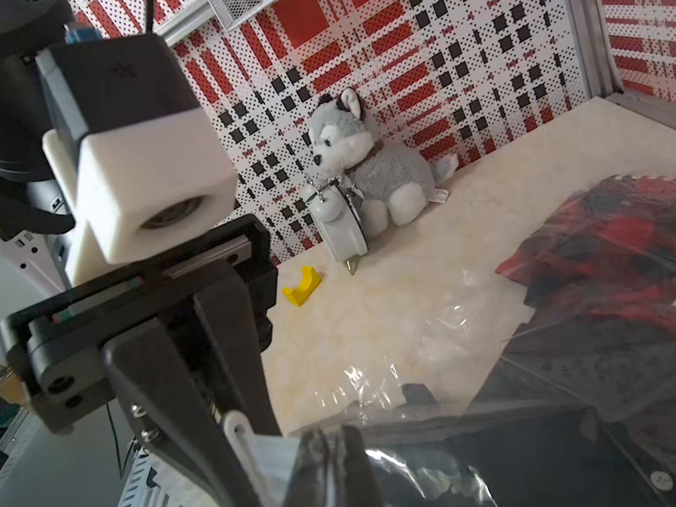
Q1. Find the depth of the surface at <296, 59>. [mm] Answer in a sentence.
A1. The surface at <296, 59> sits 684 mm from the camera.

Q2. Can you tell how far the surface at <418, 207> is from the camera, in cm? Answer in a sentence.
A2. In this image, the depth of the surface at <418, 207> is roughly 68.3 cm.

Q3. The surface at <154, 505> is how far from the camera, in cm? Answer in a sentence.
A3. The estimated depth of the surface at <154, 505> from the camera is 53.4 cm.

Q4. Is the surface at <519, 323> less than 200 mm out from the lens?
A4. Nope.

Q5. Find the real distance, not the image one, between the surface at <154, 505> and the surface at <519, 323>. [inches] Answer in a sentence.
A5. From the surface at <154, 505> to the surface at <519, 323> it is 19.1 in.

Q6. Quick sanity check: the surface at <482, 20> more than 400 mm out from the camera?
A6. Yep.

